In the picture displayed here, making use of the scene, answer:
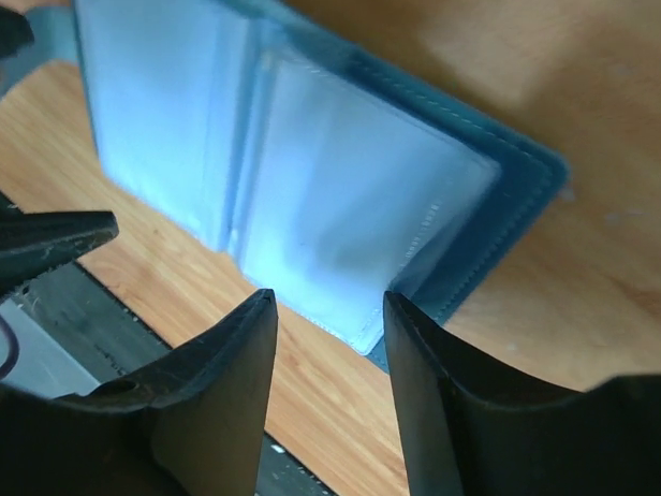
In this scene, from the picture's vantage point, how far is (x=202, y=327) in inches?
9.41

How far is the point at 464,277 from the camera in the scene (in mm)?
132

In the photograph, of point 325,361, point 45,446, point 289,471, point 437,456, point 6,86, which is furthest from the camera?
point 289,471

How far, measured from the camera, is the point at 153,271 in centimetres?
23.5

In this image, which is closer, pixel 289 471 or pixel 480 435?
pixel 480 435

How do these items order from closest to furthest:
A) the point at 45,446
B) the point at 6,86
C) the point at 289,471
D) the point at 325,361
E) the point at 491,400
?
the point at 45,446
the point at 491,400
the point at 6,86
the point at 325,361
the point at 289,471

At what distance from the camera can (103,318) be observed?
29.5cm

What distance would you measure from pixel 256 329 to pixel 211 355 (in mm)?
26

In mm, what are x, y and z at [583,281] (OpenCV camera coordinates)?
(66, 9, 118)

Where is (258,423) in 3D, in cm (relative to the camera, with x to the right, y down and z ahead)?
(-1.9, 4.5, 11.9)

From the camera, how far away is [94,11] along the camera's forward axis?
0.465 feet

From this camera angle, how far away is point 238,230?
6.65 inches

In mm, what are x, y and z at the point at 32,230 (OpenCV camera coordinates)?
(-67, -4, 103)

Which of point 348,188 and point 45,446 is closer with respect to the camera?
point 45,446

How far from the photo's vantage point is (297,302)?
172mm

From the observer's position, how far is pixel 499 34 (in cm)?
10.0

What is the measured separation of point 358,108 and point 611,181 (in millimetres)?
62

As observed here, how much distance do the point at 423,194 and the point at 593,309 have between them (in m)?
0.06

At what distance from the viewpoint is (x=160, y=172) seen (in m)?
0.17

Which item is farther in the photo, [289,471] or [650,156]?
[289,471]

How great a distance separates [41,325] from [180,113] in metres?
0.30

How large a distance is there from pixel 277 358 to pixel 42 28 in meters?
0.15

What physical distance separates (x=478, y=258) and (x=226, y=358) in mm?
74
